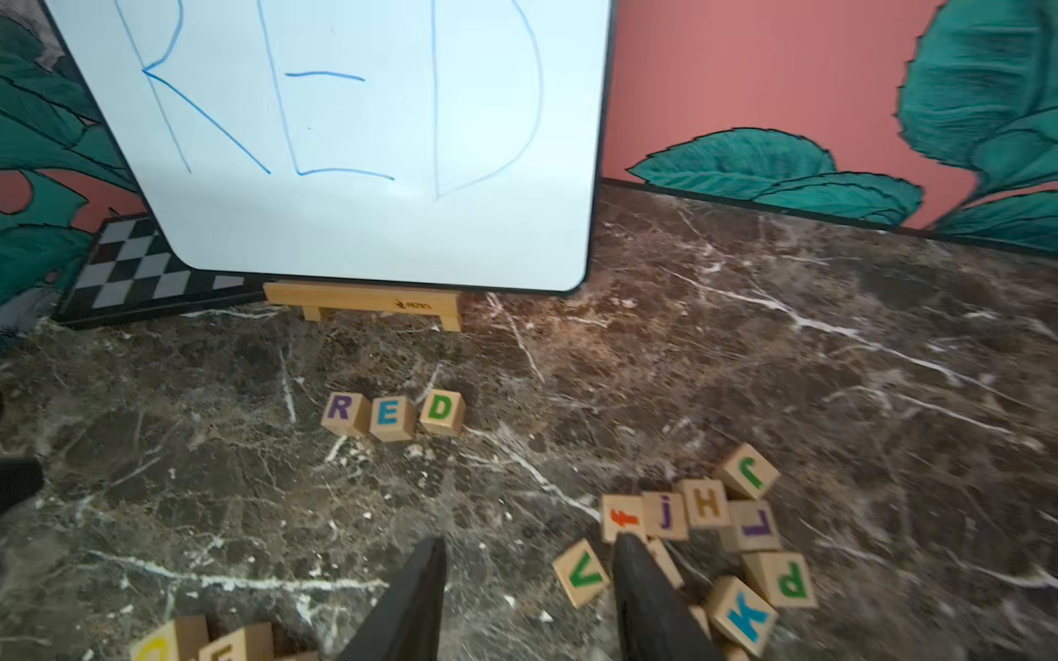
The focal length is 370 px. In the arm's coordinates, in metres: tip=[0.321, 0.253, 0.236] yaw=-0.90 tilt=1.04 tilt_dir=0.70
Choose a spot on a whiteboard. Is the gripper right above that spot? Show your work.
Whiteboard: pixel (343, 139)
Where the gripper would land: (540, 582)
Gap right in the image ≈ -0.151 m
Gap up in the image ≈ 0.277 m
Image right, in the arm's axes = (cos(yaw), sin(yaw)) = (cos(-0.90), sin(-0.90)) = (0.622, -0.783)
Image up, in the arm's axes = (-sin(yaw), cos(yaw)) = (0.783, 0.622)
Move = gap right × image right + gap up × image up = -0.151 × (0.622, -0.783) + 0.277 × (0.783, 0.622) = (0.123, 0.291) m
Goal = tip + move = (0.321, 0.253) + (0.123, 0.291) = (0.444, 0.544) m
Length of the move = √(0.123² + 0.291²) = 0.316 m
Lined up (within 0.02 m)? 0.316 ≥ 0.02, so no
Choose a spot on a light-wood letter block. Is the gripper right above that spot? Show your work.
Light-wood letter block: pixel (578, 568)
Where the gripper would land: (540, 582)
Gap right in the image ≈ 0.028 m
Gap up in the image ≈ 0.007 m
Image right, in the arm's axes = (cos(yaw), sin(yaw)) = (cos(-0.90), sin(-0.90)) = (0.622, -0.783)
Image up, in the arm's axes = (-sin(yaw), cos(yaw)) = (0.783, 0.622)
Move = gap right × image right + gap up × image up = 0.028 × (0.622, -0.783) + 0.007 × (0.783, 0.622) = (0.023, -0.018) m
Goal = tip + move = (0.321, 0.253) + (0.023, -0.018) = (0.344, 0.235) m
Length of the move = √(0.023² + (-0.018)²) = 0.029 m
Lined up (within 0.02 m)? 0.029 ≥ 0.02, so no
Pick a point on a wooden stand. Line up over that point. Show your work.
Wooden stand: pixel (317, 297)
Where the gripper would land: (540, 582)
Gap right in the image ≈ -0.210 m
Gap up in the image ≈ 0.214 m
Image right, in the arm's axes = (cos(yaw), sin(yaw)) = (cos(-0.90), sin(-0.90)) = (0.622, -0.783)
Image up, in the arm's axes = (-sin(yaw), cos(yaw)) = (0.783, 0.622)
Move = gap right × image right + gap up × image up = -0.210 × (0.622, -0.783) + 0.214 × (0.783, 0.622) = (0.037, 0.298) m
Goal = tip + move = (0.321, 0.253) + (0.037, 0.298) = (0.358, 0.551) m
Length of the move = √(0.037² + 0.298²) = 0.300 m
Already lined up (within 0.02 m)? 0.300 ≥ 0.02, so no
